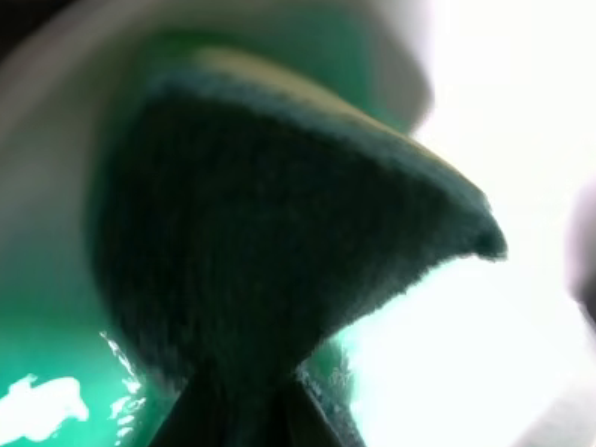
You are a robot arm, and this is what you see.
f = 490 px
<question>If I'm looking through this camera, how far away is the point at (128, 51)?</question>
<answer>0.083 meters</answer>
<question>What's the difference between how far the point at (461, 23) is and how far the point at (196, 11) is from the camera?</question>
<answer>0.022 meters</answer>
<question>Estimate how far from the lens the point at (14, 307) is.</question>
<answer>0.087 meters</answer>
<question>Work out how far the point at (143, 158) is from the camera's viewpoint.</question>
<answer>0.088 meters</answer>
